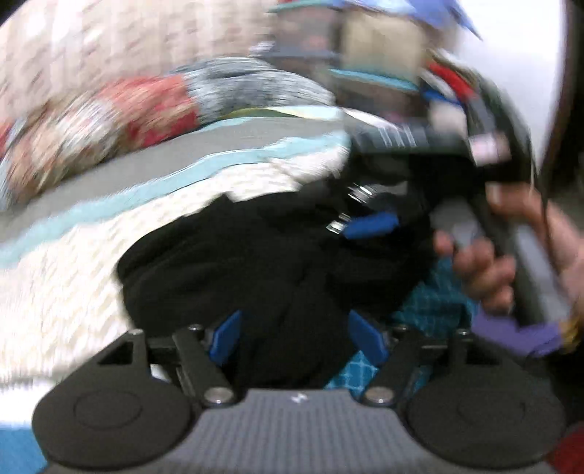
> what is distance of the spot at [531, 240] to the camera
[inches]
4.6 in.
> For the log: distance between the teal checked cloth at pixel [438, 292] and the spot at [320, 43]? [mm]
1172 mm.
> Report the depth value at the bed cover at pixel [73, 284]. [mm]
248 mm.
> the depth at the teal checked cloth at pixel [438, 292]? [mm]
243 mm.
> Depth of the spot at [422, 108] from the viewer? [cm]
72.0 cm.
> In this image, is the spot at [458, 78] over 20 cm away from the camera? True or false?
True.
